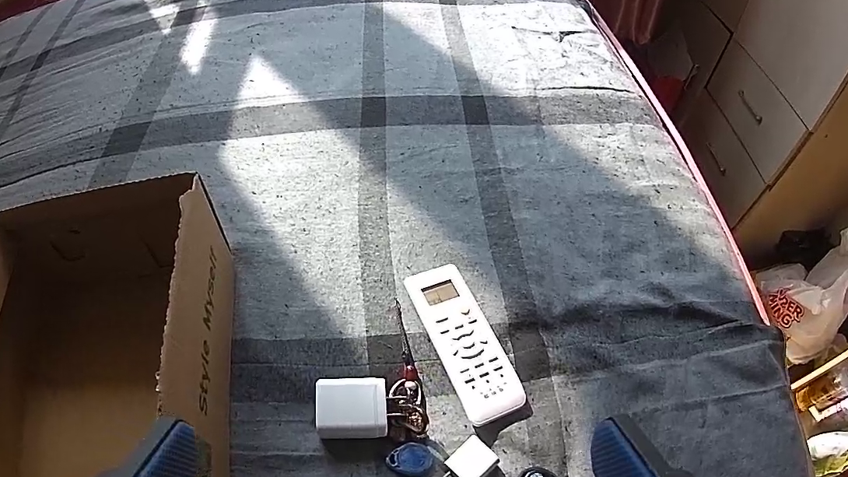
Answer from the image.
Can you estimate how wide the remote actually is, in m? No need to be exact.
Answer:
roughly 0.05 m
Judging from the image, how far is the cardboard box at <98, 300> from the remote at <487, 385>, in m? No need to be exact.
Answer:
roughly 0.36 m
The cardboard box at <98, 300> is how far from the camera, in m? No need to be exact.
Answer:
roughly 0.39 m
